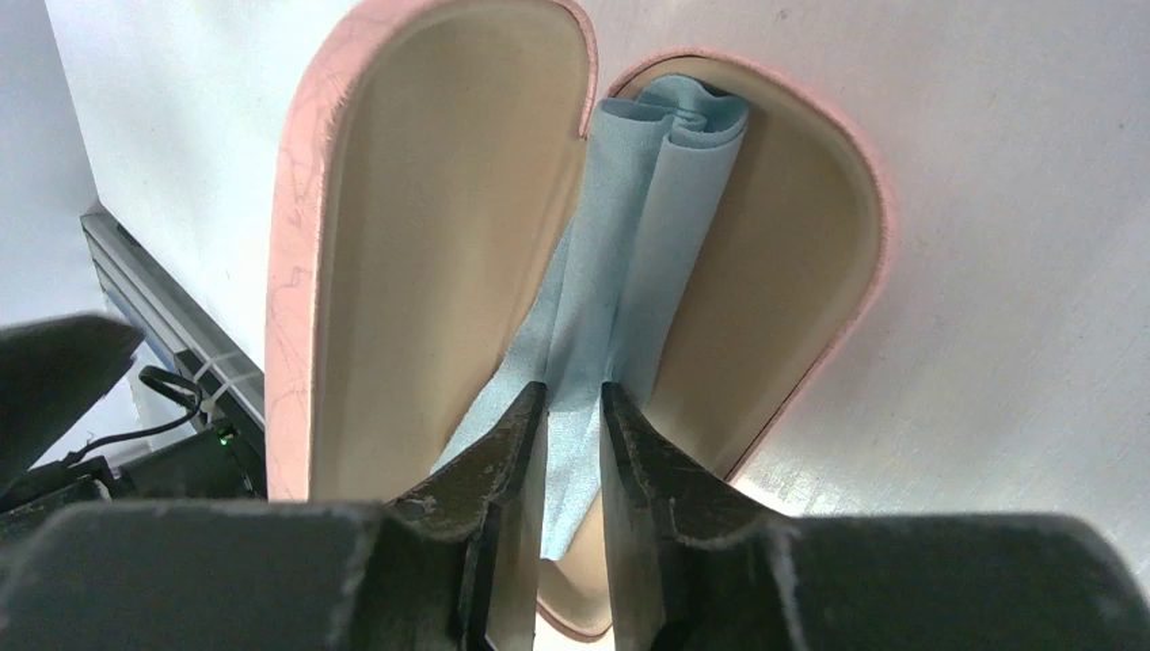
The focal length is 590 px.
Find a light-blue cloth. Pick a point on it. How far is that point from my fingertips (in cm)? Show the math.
Where the fingertips would meet: at (572, 393), depth ≈ 14.9 cm
Light-blue cloth: at (665, 139), depth ≈ 10.3 cm
Ahead = object depth - fingertip depth = 10.3 - 14.9 = -4.6 cm
Right of the fingertips ≈ 1.7 cm
Down from the fingertips ≈ -5.0 cm
Total distance = √(ahead² + right² + down²) = √((-4.6)² + 1.7² + (-5.0)²) = 7.0 cm
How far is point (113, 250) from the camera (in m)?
0.469
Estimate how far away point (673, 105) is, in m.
0.108
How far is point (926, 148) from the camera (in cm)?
9.3
